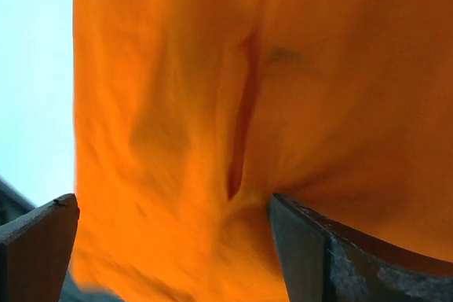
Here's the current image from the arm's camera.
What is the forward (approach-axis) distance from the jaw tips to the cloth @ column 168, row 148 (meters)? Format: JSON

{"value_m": 0.023}

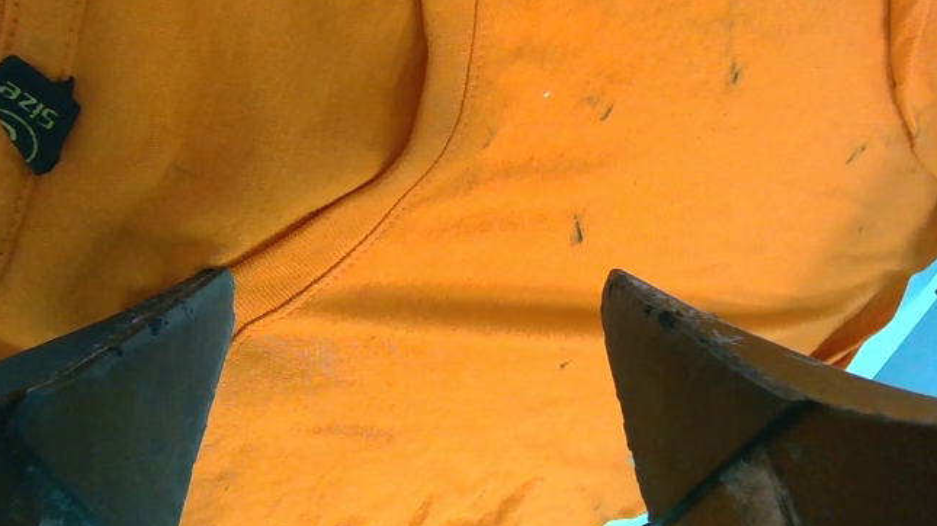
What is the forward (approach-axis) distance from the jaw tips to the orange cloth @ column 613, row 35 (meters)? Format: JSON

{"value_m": 0.070}

